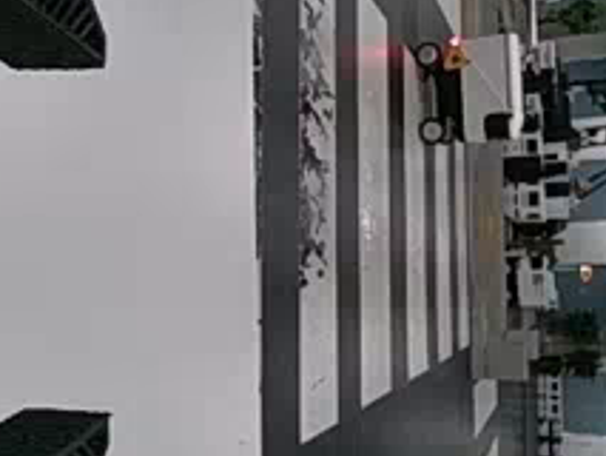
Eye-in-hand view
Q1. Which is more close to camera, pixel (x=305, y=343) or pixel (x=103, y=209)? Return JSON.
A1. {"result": "pixel (x=103, y=209)"}

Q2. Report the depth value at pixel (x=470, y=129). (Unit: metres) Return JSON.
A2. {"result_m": 4.34}

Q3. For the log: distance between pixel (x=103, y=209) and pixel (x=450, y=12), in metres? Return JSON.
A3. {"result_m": 5.93}

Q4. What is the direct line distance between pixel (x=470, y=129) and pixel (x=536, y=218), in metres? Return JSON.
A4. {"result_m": 4.98}

